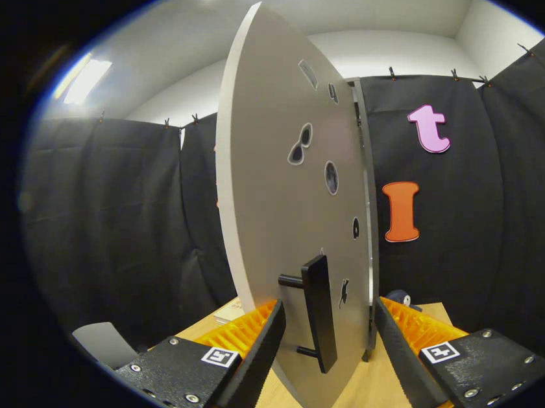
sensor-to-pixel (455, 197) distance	25.6 inches
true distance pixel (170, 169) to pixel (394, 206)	51.4 inches
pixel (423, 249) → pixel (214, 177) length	44.9 inches
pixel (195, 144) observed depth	49.9 inches
